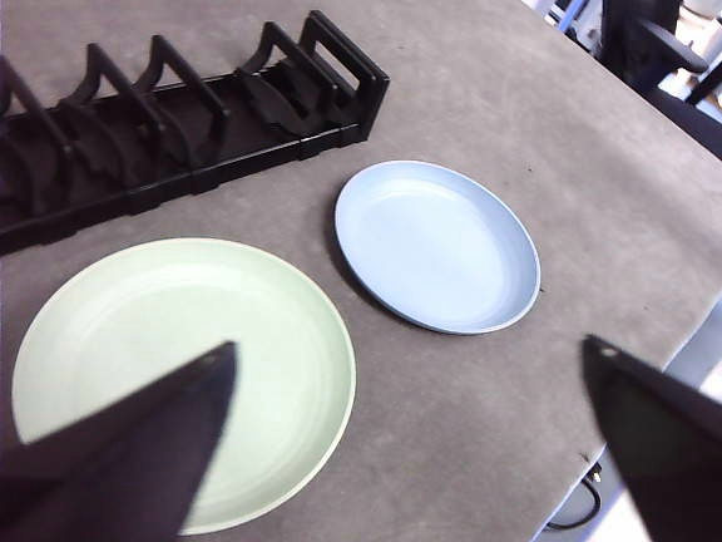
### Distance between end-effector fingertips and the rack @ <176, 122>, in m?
~0.426 meters

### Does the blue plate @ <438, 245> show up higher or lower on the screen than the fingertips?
higher

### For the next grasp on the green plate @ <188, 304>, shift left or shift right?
left

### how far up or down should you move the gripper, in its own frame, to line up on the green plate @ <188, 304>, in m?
down: 0.112 meters

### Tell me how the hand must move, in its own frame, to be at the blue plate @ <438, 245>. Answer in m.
right: 0.026 meters; down: 0.120 meters; forward: 0.389 meters

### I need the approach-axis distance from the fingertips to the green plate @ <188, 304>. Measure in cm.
~25.0 centimeters

